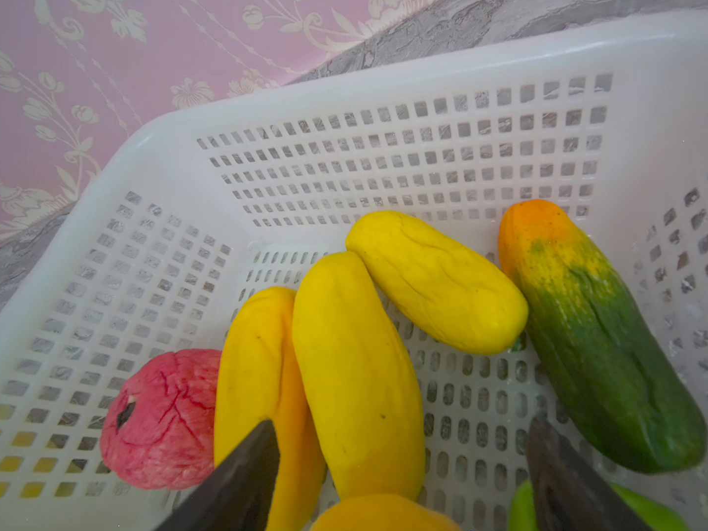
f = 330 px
How far away from the viewer does the surface at 58,421 sit?
A: 21.8 cm
B: 14.7 cm
A
How far away from the viewer does the fruit located at 359,369 sit?
A: 31.3 cm
B: 15.0 cm
B
How far away from the viewer does the surface at 686,380 sit?
A: 3.4 cm
B: 12.0 cm
C: 6.3 cm
B
How far away from the viewer does the surface at 192,69 sit?
A: 21.2 cm
B: 10.7 cm
C: 42.1 cm
C
How far away from the viewer does the surface at 678,215 sit?
A: 53.7 cm
B: 20.7 cm
C: 12.8 cm
D: 33.3 cm
C
How far away from the viewer does the surface at 475,208 sit?
A: 21.0 cm
B: 13.0 cm
C: 33.9 cm
A
I'd like to know the distance between the fruit located at 359,369 and the surface at 192,69.
A: 42.7 cm
B: 74.8 cm
A
